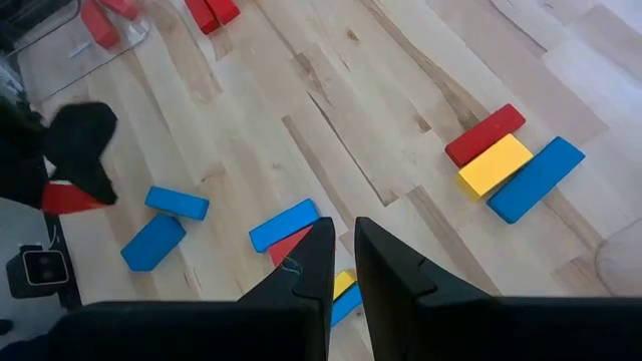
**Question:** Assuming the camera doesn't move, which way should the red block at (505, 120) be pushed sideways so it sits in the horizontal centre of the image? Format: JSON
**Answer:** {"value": "left"}

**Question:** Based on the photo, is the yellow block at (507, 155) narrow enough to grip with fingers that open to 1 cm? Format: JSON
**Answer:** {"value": false}

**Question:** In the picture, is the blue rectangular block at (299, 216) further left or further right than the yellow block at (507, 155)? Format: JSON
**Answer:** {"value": "left"}

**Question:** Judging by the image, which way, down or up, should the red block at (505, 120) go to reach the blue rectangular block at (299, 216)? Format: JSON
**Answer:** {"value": "down"}

